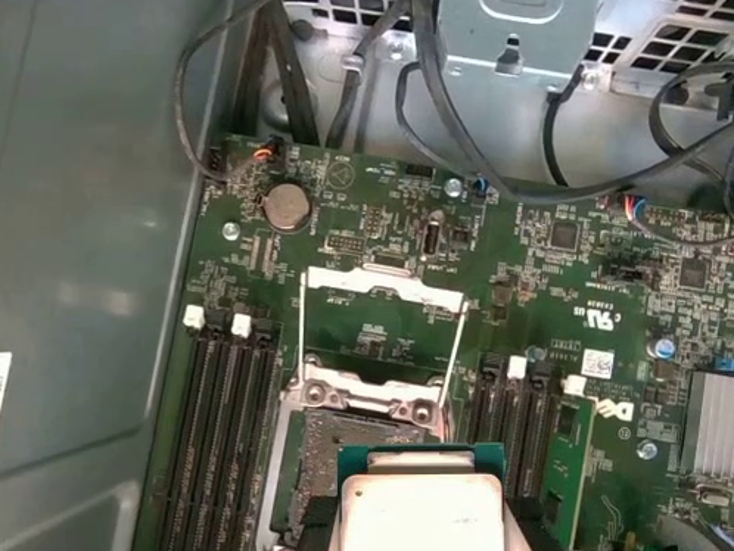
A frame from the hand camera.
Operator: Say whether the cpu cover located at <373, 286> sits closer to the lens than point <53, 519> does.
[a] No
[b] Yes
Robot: [a]
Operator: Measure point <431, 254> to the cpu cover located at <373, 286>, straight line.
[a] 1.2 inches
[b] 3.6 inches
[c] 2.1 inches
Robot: [a]
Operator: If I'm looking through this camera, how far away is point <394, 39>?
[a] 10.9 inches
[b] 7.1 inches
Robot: [a]
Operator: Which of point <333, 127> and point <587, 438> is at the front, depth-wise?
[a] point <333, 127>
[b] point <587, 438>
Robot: [b]
